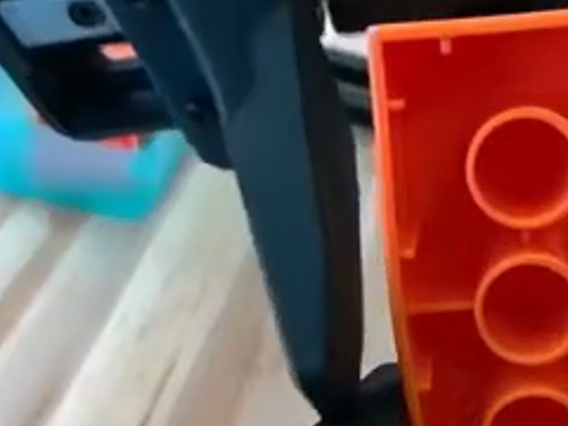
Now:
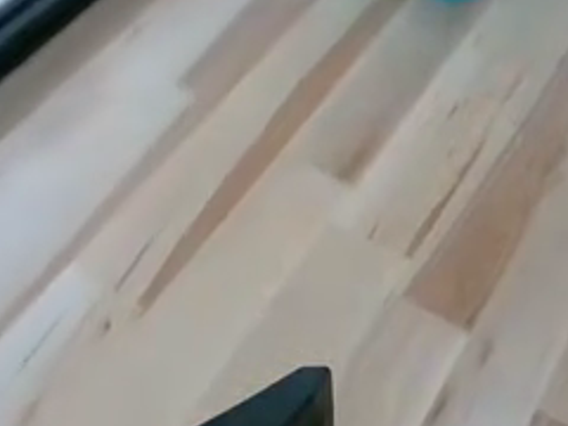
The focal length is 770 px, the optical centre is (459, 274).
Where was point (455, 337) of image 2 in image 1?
out of view
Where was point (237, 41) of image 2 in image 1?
out of view
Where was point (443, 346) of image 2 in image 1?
out of view
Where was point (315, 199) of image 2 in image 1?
out of view
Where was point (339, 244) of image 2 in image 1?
out of view
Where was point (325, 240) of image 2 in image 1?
out of view
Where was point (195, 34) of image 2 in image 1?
out of view
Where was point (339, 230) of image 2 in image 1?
out of view
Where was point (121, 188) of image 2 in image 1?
out of view
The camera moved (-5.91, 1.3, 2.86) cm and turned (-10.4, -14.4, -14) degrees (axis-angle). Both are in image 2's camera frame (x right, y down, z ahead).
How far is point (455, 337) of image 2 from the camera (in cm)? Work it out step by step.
Same point in image 1: out of view, so can't triangulate
Depth ≈ 37.1 cm
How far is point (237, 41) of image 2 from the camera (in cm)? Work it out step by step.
Same point in image 1: out of view, so can't triangulate
Depth ≈ 43.5 cm
